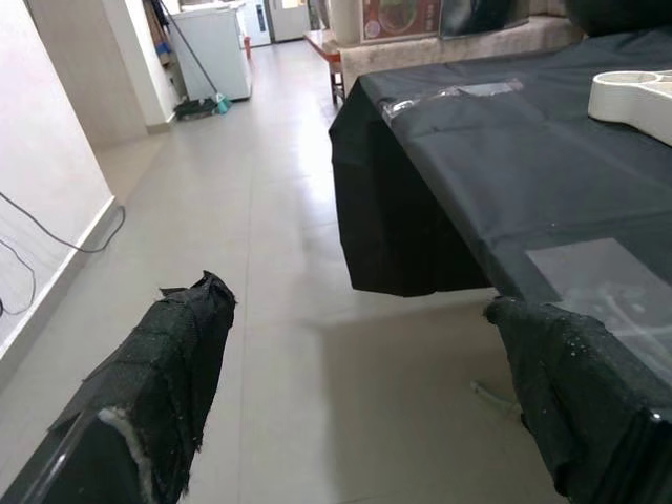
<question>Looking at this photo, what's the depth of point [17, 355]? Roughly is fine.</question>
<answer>124 cm.</answer>
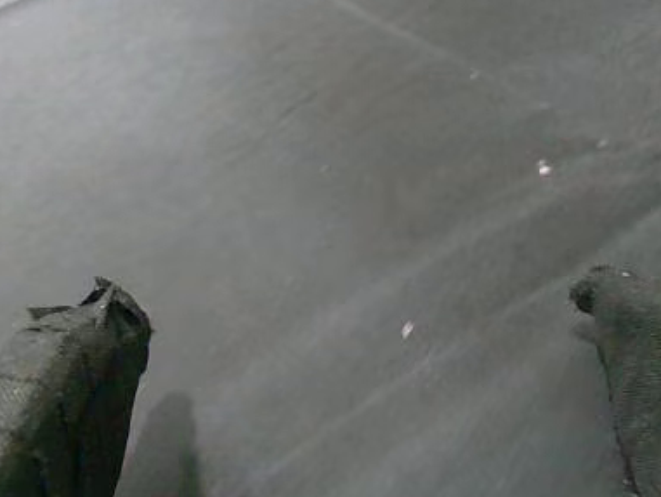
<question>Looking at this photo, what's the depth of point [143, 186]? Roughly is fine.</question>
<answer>17 cm.</answer>
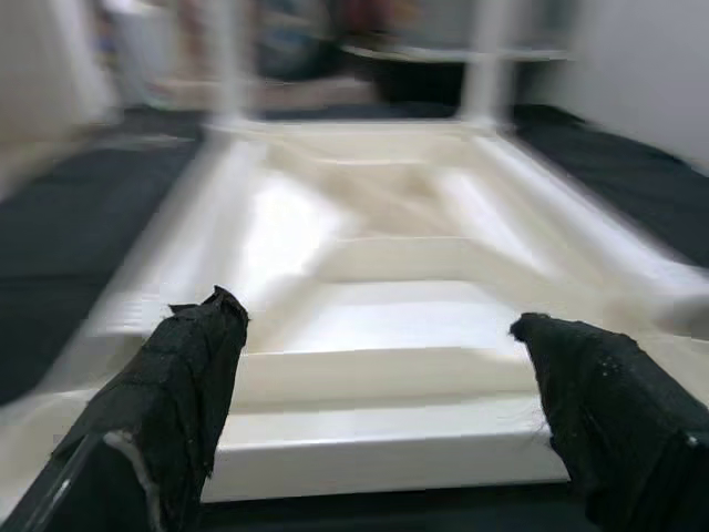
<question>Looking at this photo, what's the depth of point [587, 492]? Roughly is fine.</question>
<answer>8 cm.</answer>
